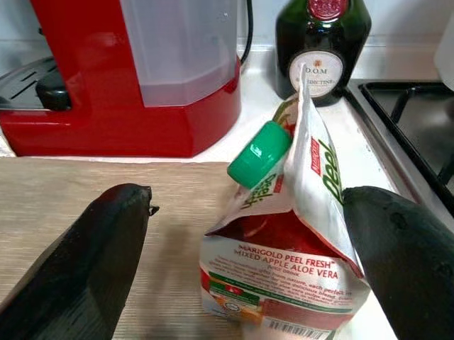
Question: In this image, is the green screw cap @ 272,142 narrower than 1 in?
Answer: yes

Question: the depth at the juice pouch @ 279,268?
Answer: approx. 10.3 cm

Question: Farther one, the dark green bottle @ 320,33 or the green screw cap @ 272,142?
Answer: the dark green bottle

